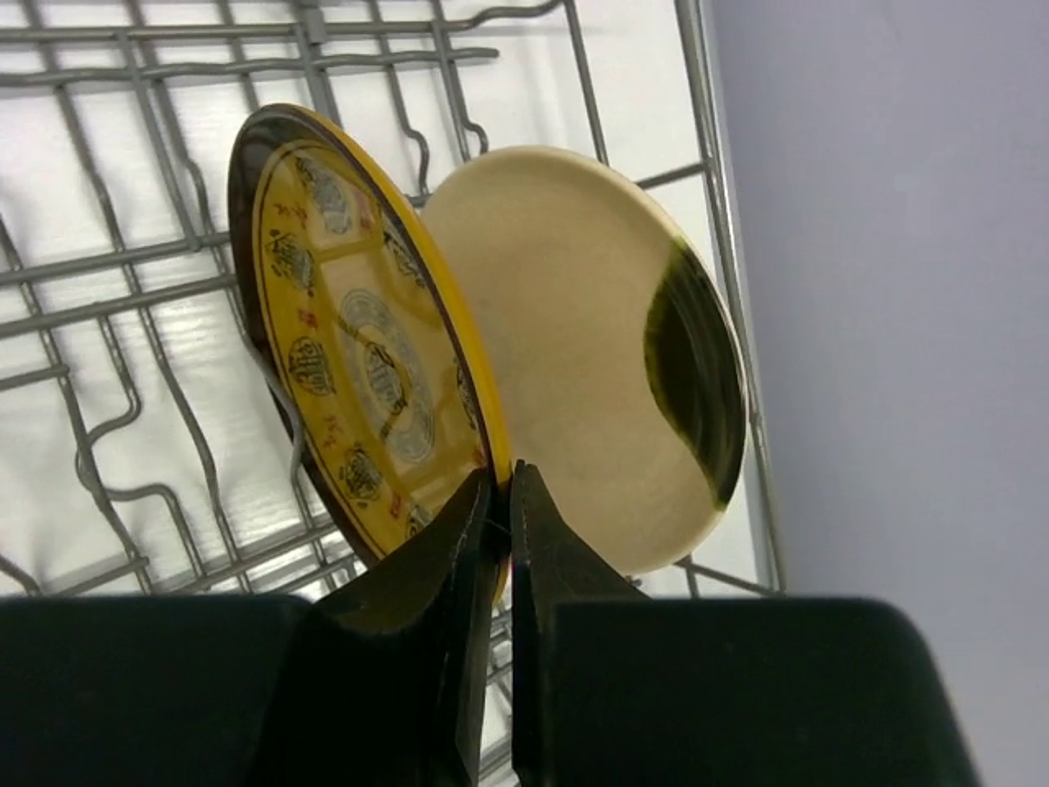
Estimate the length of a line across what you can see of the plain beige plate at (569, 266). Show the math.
Actual span ≈ 13.4 cm
Edges: (528, 148), (686, 555)
Span in pixels = √((686 - 528)² + (555 - 148)²) = 437 px
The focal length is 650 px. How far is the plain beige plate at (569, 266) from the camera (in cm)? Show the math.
Depth = focal length × actual span / span in pixels = 650 × 13.4 / 437 = 19.9 cm
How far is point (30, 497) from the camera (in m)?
0.204
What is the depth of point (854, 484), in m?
0.419
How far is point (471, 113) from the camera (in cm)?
28.3
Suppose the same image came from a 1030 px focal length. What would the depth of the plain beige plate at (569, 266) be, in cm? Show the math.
Depth = focal length × actual span / span in pixels = 1030 × 13.4 / 437 = 31.6 cm
